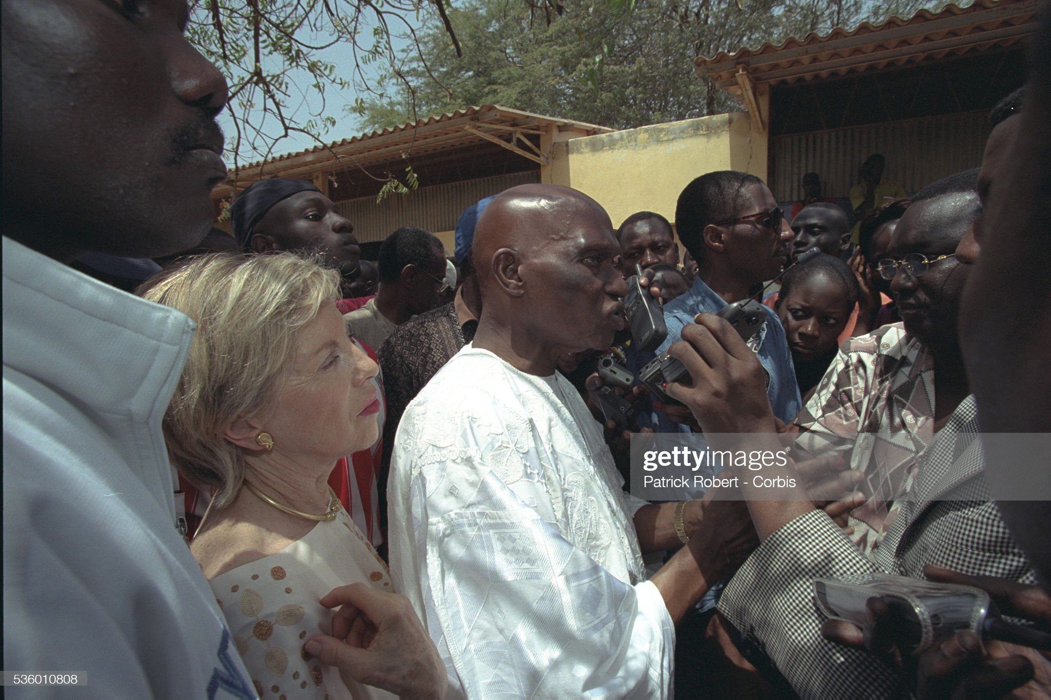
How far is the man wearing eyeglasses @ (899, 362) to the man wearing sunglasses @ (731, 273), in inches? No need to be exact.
24 inches
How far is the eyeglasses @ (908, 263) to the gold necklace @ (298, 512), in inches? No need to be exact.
39 inches
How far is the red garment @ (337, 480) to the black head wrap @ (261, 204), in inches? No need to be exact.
30 inches
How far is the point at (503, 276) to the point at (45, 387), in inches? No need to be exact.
27 inches
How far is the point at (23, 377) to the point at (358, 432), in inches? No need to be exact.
17 inches
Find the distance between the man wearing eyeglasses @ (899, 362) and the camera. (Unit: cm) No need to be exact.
123 centimetres
